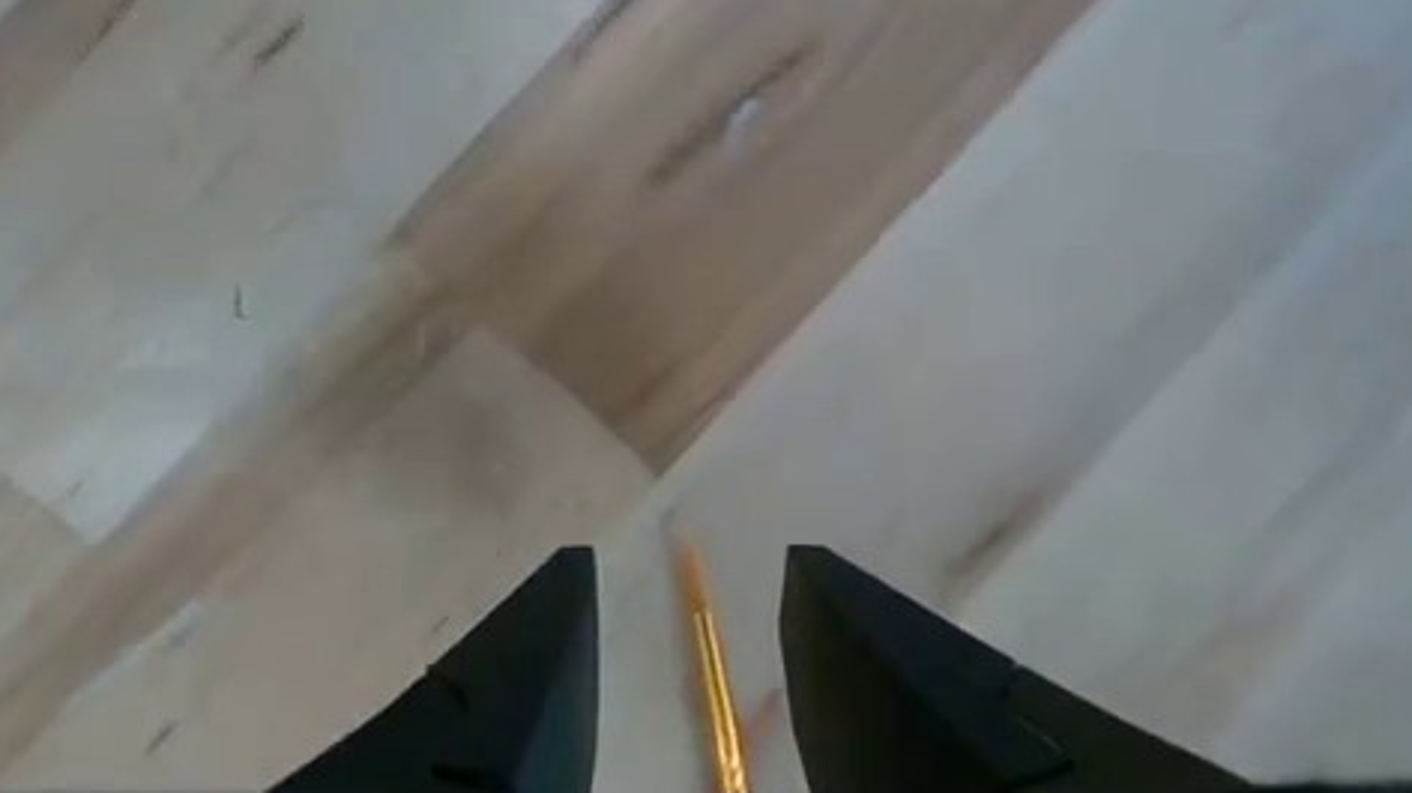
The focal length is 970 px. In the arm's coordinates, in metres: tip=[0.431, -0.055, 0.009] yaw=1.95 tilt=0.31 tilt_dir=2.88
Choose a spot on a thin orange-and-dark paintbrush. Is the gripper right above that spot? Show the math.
Thin orange-and-dark paintbrush: pixel (725, 743)
Spot straight below the gripper: (674, 547)
Error right in the picture ≈ 0.008 m
Error up in the picture ≈ -0.027 m
Picture right, in the arm's axes = (cos(yaw), sin(yaw)) = (cos(1.95), sin(1.95)) = (-0.370, 0.929)
Picture up, in the arm's axes = (-sin(yaw), cos(yaw)) = (-0.929, -0.370)
Move = error right × picture right + error up × picture up = 0.008 × (-0.370, 0.929) + (-0.027) × (-0.929, -0.370) = (0.022, 0.017) m
New position = tip + move = (0.431, -0.055) + (0.022, 0.017) = (0.453, -0.038) m
Distance to move = √(0.022² + 0.017²) = 0.028 m
Lined up (within 0.02 m)? 0.028 ≥ 0.02, so no
